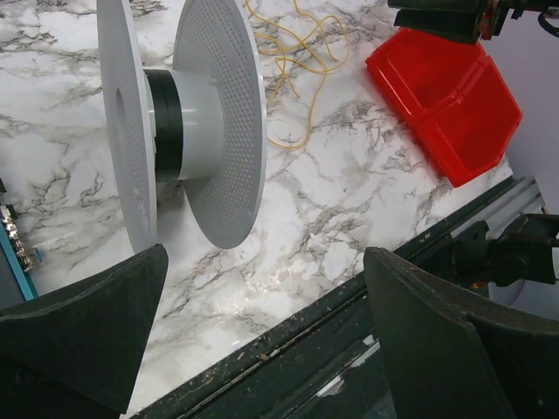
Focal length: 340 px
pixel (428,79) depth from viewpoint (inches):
23.0
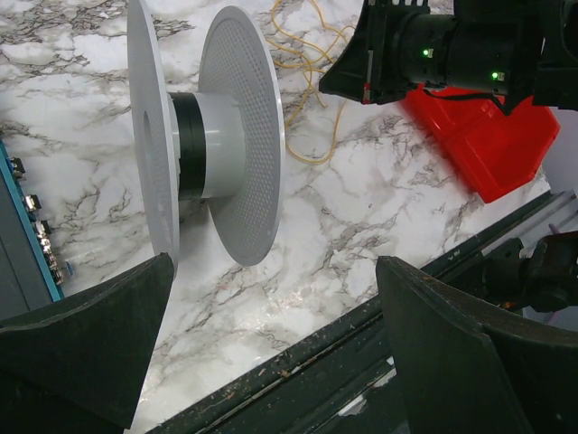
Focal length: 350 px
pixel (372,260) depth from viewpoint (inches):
18.0
